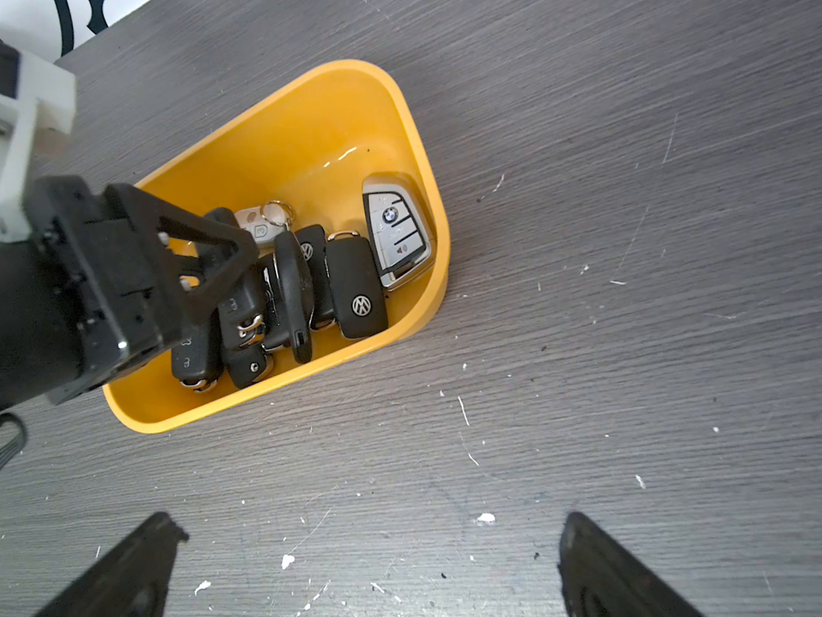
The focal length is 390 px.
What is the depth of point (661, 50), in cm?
22.5
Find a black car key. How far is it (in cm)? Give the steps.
Pixel: (351, 266)
Edges: (330, 289), (379, 279)
Size in pixels = √((379 − 330)² + (289 − 279)²) = 50 px
Real size ≈ 3.2 cm
Distance = focal length × real size / size in pixels = 390 × 3.2 / 50 = 25.0 cm
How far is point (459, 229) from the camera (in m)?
0.255
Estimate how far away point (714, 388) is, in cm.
19.3
